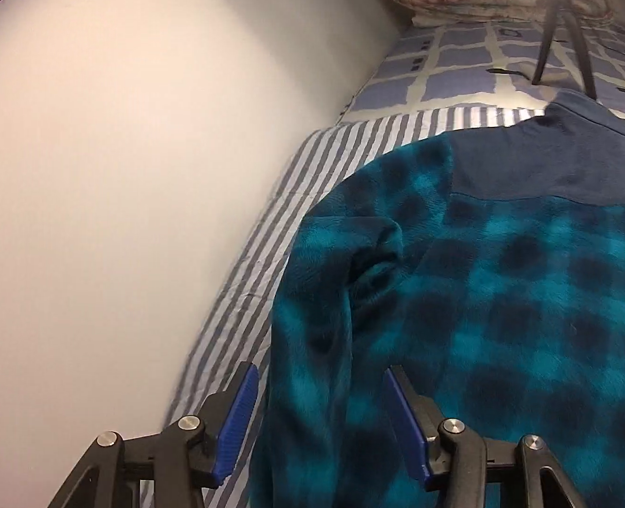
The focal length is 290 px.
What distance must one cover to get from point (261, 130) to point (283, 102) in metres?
0.070

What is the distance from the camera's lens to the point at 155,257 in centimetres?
31.3

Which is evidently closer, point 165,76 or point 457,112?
point 165,76

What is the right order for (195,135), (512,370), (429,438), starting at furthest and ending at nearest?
(195,135), (512,370), (429,438)

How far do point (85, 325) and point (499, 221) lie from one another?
0.429m

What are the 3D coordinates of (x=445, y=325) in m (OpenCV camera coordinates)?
(0.097, 0.050, 0.194)

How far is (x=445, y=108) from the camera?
0.371 metres

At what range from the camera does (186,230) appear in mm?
341

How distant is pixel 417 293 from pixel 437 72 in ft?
1.694

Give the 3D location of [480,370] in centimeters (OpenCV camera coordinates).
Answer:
(11.3, 7.4, 16.1)

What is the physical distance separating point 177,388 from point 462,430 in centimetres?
36.9

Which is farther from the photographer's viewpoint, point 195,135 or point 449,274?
point 195,135

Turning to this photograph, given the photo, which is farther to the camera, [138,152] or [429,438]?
[138,152]

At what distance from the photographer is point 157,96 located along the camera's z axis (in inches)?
11.26

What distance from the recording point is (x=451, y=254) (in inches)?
8.69

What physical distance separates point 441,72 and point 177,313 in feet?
2.083

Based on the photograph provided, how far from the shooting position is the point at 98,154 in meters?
0.247

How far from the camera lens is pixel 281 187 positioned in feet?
1.461

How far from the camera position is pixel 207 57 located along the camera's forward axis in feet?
1.060

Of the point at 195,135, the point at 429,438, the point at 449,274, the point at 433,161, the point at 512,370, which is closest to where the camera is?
the point at 429,438

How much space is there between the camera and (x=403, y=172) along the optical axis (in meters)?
0.262

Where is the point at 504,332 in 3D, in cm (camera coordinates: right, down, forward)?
(13.3, 5.0, 16.6)

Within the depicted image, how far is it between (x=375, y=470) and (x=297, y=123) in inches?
18.78
